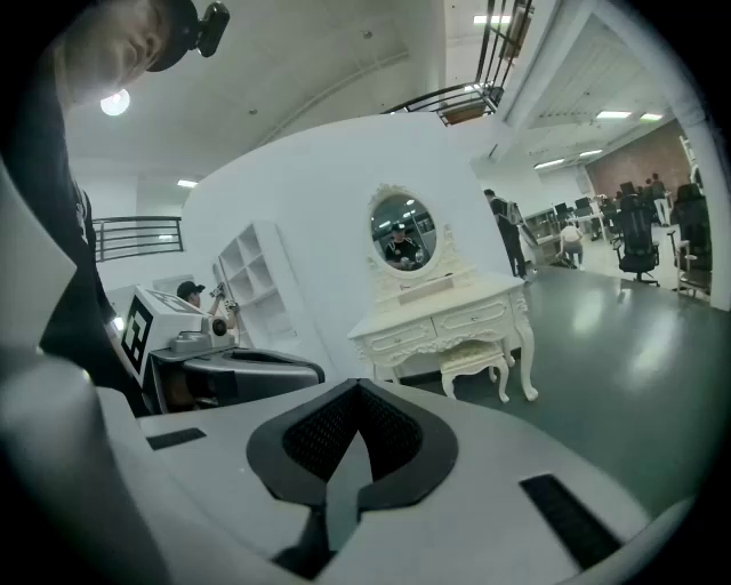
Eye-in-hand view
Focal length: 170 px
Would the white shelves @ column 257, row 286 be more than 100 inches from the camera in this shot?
No
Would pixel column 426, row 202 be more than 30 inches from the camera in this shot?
Yes
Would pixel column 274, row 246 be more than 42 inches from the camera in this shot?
Yes
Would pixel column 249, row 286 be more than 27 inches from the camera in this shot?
Yes
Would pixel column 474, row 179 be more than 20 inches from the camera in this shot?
Yes
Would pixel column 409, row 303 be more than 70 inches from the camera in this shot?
No
